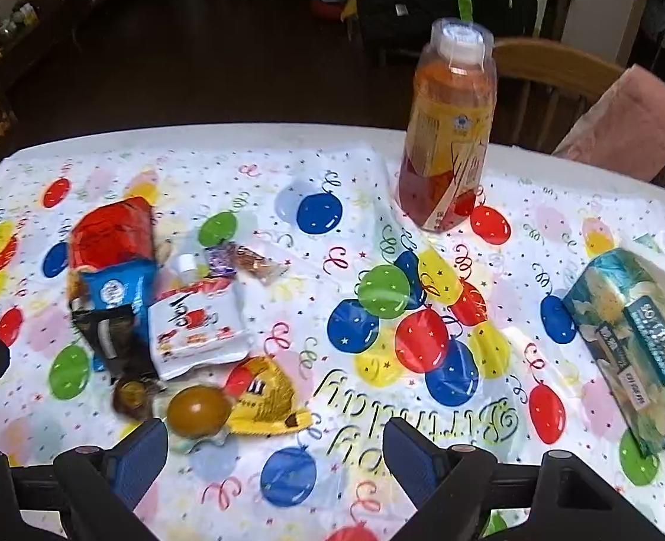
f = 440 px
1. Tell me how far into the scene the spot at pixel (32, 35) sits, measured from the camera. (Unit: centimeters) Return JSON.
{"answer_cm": 199}
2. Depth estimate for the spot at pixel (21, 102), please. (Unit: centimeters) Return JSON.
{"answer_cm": 198}
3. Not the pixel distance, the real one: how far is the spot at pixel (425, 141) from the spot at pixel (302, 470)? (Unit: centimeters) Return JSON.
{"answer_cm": 26}
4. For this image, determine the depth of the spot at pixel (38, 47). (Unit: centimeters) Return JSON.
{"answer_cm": 206}
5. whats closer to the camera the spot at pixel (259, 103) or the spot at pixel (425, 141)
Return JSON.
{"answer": "spot at pixel (425, 141)"}
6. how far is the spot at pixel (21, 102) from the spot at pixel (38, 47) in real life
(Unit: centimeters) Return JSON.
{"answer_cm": 43}
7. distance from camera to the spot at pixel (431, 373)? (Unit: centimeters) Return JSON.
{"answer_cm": 33}
